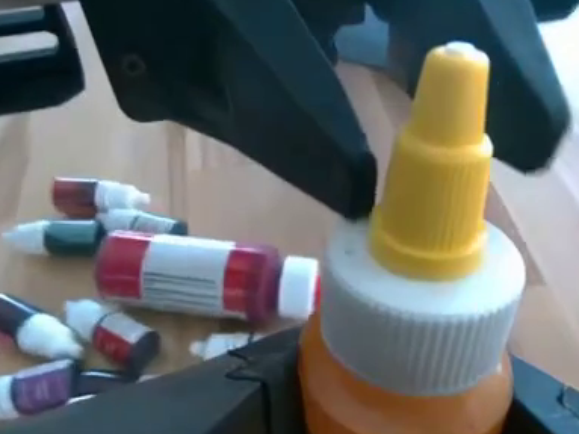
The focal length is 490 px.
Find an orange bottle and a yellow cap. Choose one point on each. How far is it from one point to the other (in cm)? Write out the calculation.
Orange bottle: at (404, 366), depth ≈ 6.4 cm
Yellow cap: at (428, 229), depth ≈ 6.0 cm
Offset across the image ≈ 1.8 cm
Depth offset = 6.4 - 6.0 = 0.4 cm
Total distance = sqrt(offset across the image^2 + depth offset^2) = sqrt(1.8^2 + 0.4^2) = 1.8 cm
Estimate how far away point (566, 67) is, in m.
0.366
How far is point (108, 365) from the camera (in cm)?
21.3
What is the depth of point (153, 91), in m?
0.110
